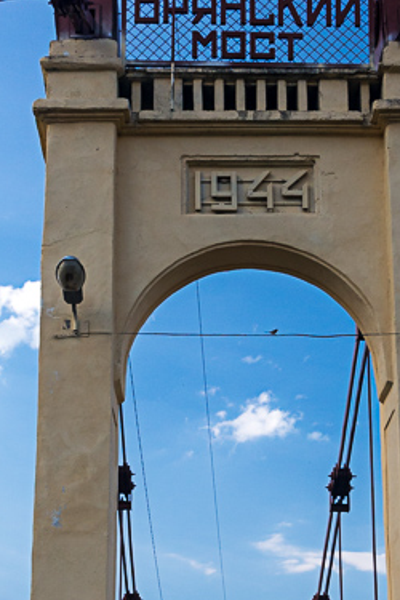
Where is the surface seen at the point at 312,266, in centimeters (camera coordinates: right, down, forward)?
(96, -28, 982)

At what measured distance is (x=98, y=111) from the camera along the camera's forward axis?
383 inches

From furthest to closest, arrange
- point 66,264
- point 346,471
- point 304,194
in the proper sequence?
point 346,471, point 304,194, point 66,264

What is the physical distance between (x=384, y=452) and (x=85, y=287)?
2837mm

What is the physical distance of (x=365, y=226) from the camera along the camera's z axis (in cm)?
977

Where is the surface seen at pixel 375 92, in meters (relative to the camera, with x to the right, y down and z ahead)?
(1.53, -1.80, 10.17)

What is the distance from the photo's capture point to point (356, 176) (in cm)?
991

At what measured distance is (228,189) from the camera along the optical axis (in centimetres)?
995

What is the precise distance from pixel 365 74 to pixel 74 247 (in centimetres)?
298

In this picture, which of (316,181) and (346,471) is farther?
(346,471)

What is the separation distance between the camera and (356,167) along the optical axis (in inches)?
391

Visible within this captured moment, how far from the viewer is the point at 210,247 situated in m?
9.70

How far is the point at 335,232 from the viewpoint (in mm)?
9756

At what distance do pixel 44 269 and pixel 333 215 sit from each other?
2486mm

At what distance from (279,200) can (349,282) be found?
3.19 ft

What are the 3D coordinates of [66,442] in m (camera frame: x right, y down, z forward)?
(-1.04, 1.11, 8.87)

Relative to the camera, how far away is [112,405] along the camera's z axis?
9215mm

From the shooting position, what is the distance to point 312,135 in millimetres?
10057

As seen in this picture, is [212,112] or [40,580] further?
[212,112]

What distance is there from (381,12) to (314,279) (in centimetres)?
243

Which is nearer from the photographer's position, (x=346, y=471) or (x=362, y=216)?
(x=362, y=216)

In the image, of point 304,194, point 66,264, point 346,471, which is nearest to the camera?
point 66,264

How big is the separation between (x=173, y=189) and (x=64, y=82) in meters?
1.28
